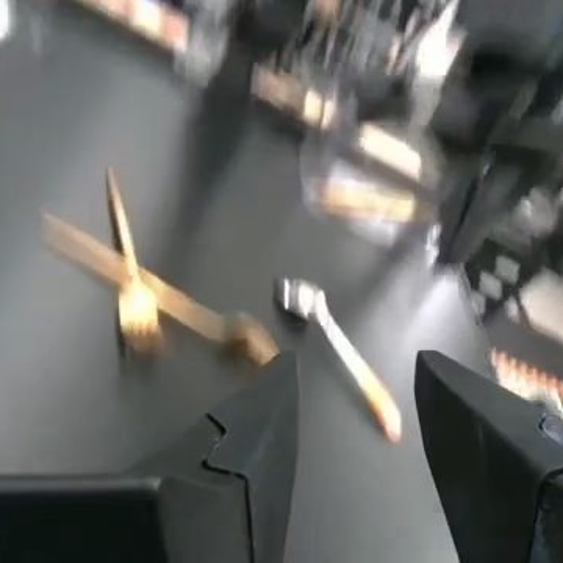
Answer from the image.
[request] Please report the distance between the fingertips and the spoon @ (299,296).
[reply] 14 in
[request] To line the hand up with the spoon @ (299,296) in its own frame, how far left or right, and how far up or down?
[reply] 1 in to the left, then 4 in down
